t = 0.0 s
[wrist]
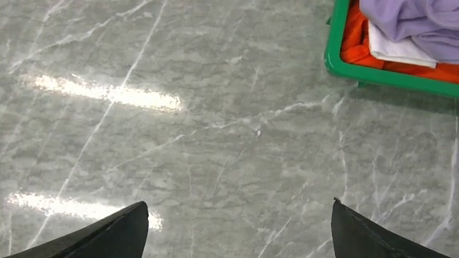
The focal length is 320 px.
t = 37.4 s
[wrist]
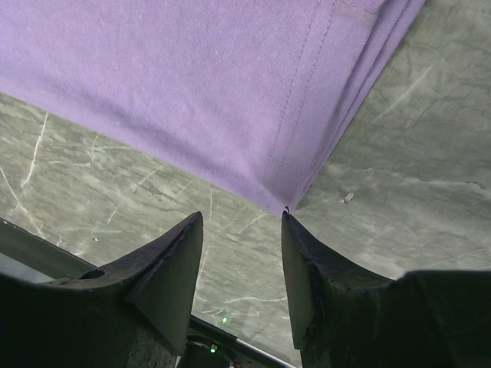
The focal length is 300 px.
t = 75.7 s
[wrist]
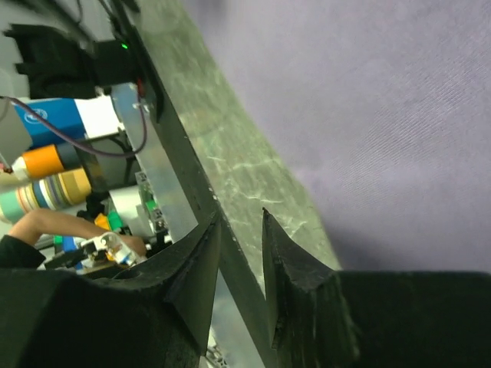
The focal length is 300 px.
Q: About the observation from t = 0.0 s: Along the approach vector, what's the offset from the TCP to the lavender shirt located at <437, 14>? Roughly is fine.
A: 7 in
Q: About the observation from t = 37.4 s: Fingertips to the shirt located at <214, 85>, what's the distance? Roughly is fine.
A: 3 in
